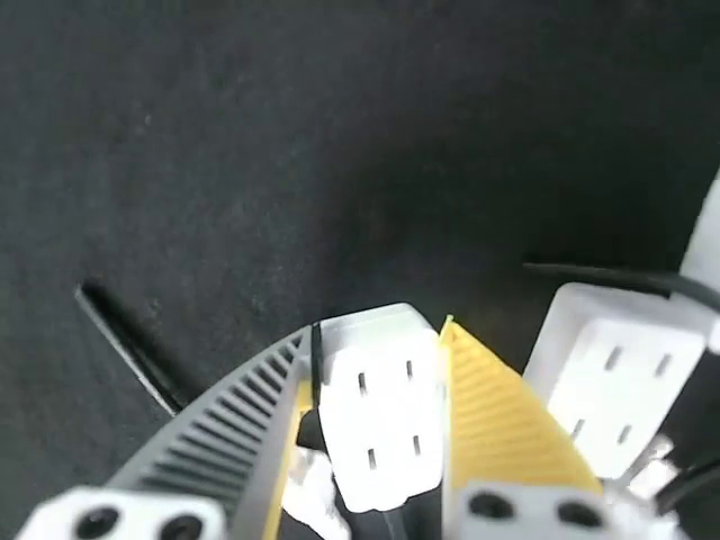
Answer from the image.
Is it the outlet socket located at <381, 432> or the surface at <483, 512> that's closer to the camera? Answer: The surface at <483, 512>.
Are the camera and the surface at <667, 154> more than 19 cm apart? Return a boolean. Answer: False
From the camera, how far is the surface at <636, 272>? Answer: About 12.5 cm.
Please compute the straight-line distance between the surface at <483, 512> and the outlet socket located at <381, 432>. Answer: About 4.9 cm.
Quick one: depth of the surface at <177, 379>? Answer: About 13.9 cm.
